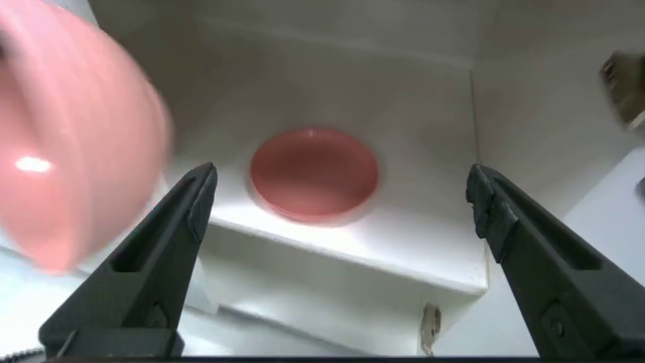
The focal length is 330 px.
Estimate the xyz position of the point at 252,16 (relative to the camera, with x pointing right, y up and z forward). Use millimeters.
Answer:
(-139, 341, 661)

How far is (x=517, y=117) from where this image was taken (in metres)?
0.368

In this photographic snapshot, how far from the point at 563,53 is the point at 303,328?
525 mm

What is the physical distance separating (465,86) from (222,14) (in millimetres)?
503

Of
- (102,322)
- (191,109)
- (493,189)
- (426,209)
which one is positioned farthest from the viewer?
(191,109)

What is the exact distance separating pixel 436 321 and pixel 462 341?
8.3 centimetres

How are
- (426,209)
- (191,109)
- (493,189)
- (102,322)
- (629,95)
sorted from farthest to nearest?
(191,109)
(426,209)
(629,95)
(493,189)
(102,322)

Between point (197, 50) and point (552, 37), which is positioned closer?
point (552, 37)

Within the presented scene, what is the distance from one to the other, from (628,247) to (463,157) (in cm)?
27.6

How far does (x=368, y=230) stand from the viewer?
0.374 m

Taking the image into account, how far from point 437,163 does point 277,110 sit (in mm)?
248

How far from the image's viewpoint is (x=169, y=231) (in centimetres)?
8.9

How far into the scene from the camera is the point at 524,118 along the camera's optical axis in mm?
349

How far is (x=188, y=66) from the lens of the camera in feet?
1.888

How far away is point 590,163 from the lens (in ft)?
0.740

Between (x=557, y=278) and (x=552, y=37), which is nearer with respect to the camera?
(x=557, y=278)

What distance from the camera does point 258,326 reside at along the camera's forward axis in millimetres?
671

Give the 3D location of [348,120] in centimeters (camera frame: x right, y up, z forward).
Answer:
(4.1, 9.5, 49.3)

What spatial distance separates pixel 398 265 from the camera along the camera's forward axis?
1.140 ft

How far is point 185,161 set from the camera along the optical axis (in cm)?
43.5

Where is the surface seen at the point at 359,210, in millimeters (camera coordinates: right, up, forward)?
(46, -32, 389)

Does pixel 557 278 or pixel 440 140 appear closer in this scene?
pixel 557 278

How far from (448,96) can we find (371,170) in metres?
0.241
